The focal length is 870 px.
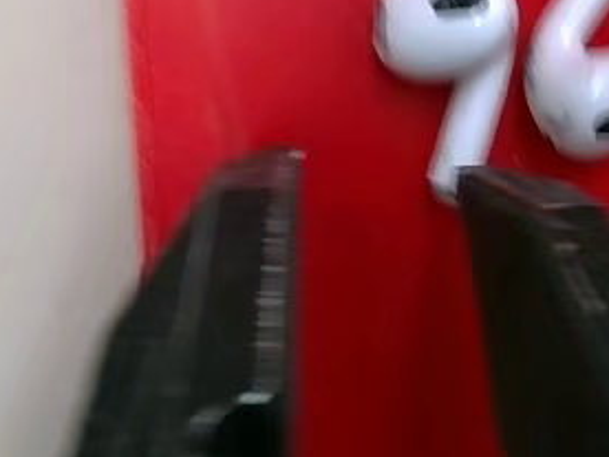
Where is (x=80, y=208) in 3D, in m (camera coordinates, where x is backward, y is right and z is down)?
(-0.120, -0.031, -0.003)

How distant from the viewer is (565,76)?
0.388ft

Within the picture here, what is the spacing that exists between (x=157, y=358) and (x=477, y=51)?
0.069m

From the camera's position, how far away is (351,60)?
0.393 ft

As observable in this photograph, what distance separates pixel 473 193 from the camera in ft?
0.316

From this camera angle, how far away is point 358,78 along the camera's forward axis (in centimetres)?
12.0

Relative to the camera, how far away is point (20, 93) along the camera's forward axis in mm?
117

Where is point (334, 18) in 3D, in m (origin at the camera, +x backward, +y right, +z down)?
(-0.119, 0.004, -0.029)

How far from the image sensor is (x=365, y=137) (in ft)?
0.399

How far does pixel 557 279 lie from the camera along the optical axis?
0.072m

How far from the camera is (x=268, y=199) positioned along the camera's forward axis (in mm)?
81

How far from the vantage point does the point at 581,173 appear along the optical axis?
127 mm

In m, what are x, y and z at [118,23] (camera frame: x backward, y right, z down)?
(-0.116, -0.025, -0.028)

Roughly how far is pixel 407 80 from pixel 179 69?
1.24 inches

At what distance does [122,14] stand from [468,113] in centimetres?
4.9

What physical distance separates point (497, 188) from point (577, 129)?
0.112ft

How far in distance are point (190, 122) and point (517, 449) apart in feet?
0.201

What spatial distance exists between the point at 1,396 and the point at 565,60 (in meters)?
0.090
